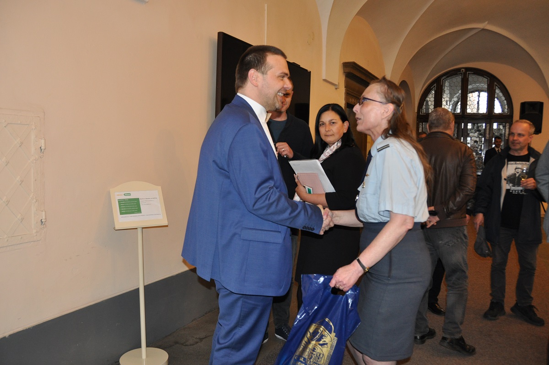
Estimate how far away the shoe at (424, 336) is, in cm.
350.0
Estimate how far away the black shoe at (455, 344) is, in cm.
333.0
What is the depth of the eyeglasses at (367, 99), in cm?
192.8
